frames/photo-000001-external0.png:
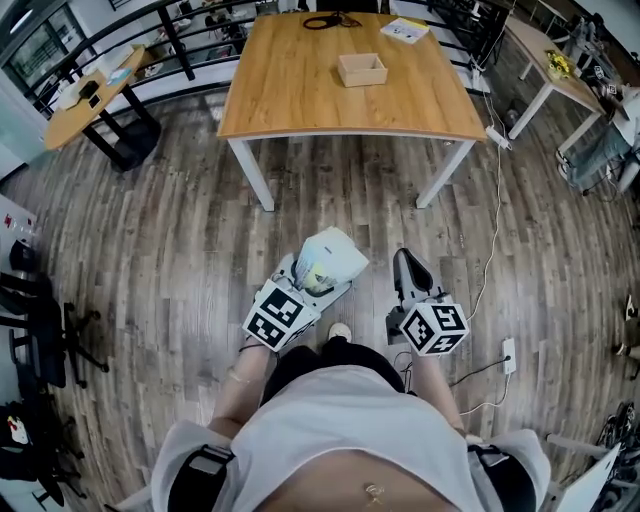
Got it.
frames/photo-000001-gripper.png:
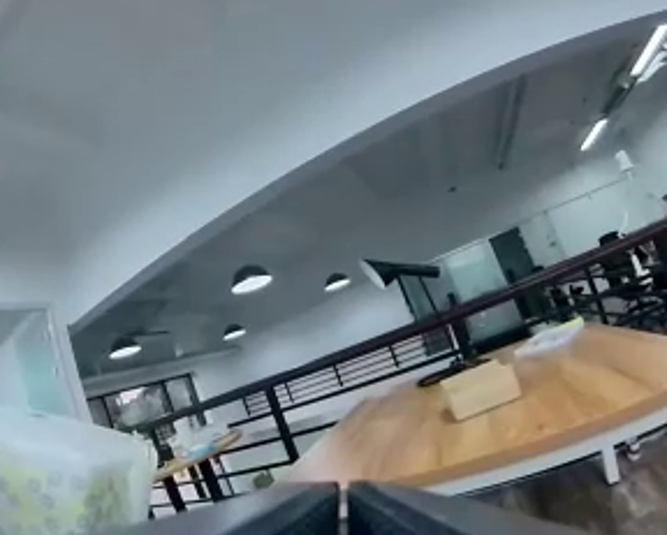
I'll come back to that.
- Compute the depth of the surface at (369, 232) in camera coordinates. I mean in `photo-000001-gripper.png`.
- Close to 7.28 m.
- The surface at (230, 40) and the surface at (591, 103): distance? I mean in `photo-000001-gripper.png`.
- That's roughly 5.88 m.
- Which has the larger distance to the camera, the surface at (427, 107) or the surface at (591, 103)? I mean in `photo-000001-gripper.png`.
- the surface at (591, 103)
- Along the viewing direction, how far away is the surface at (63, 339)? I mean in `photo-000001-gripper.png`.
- I'd estimate 2.86 m.
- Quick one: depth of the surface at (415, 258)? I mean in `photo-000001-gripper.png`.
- Looks like 7.10 m.
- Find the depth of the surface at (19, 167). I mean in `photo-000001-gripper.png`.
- It's 2.71 m away.
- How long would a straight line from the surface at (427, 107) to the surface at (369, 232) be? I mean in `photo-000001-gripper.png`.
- ~5.30 m
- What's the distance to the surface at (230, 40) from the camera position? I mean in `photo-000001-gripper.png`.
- It's about 2.49 m away.
